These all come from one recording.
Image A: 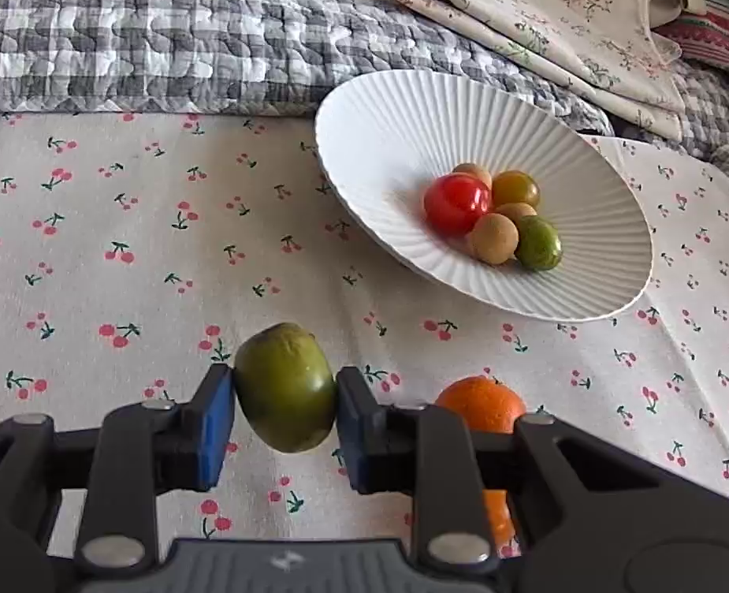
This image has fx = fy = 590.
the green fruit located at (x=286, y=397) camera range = 14.2 cm
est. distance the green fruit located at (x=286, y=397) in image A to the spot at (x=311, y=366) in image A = 1.0 cm
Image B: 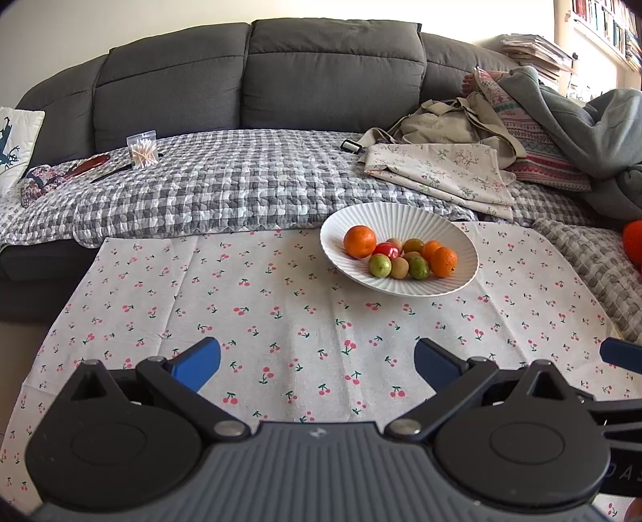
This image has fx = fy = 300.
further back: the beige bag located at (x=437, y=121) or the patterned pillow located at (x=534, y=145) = The beige bag
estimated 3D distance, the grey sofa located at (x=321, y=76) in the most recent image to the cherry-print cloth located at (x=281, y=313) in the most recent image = 78.6 cm
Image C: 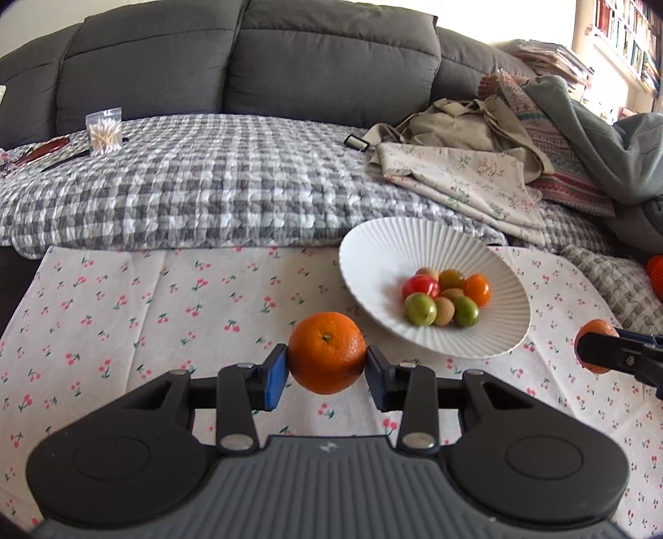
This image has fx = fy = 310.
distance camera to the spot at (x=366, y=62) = 68.0 cm
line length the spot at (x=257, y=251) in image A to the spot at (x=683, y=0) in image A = 58.3 cm
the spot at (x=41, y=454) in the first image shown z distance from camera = 8.1 cm
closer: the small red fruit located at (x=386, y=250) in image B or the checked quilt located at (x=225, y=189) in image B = The small red fruit
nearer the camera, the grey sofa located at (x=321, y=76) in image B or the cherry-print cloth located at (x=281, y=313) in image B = The cherry-print cloth
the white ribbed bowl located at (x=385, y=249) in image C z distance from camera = 35.0 cm
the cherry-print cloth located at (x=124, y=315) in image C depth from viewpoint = 25.1 cm
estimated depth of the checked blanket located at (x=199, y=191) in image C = 34.3 cm
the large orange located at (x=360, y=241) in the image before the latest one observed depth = 36.7 cm
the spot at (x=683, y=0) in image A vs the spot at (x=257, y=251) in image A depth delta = 24.8 cm
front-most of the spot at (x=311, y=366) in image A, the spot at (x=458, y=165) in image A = The spot at (x=311, y=366) in image A
